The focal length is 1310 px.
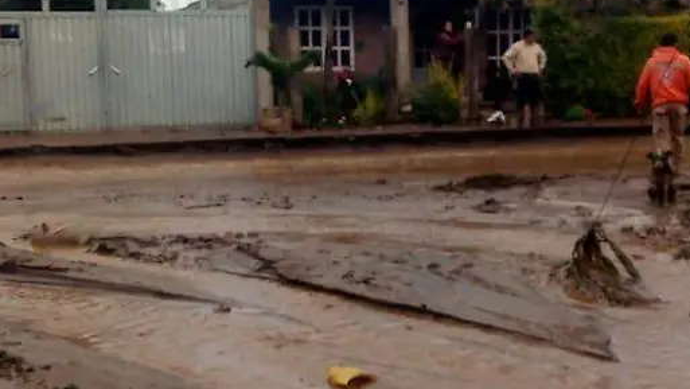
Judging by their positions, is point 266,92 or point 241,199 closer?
point 241,199

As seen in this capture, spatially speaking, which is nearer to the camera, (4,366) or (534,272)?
(4,366)

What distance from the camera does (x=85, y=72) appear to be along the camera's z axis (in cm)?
2138

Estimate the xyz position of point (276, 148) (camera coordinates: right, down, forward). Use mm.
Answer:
(-1035, -690, 19991)

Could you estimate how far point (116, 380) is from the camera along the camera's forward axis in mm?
6545

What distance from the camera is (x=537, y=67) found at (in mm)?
21581

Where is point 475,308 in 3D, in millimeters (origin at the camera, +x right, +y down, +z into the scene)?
(813, 712, 8142)

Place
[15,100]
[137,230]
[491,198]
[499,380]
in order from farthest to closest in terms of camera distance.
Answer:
[15,100] > [491,198] > [137,230] > [499,380]

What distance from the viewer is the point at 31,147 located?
1917 centimetres

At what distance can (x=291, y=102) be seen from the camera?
21.7 meters

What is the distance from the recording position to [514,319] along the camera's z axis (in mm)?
7860

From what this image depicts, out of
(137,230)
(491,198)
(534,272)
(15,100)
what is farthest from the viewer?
(15,100)

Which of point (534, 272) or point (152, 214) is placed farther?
point (152, 214)

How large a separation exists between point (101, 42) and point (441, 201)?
975 centimetres

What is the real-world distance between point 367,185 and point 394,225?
332cm

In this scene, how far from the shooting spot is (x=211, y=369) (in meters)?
6.95

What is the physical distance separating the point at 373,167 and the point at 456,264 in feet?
25.8

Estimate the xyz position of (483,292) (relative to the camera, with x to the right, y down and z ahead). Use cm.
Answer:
(90, 64, 852)

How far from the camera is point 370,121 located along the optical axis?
22.0 m

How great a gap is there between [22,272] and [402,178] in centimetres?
700

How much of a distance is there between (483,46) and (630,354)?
1744cm

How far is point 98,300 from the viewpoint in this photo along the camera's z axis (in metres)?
8.67

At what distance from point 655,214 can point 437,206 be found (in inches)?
83.6
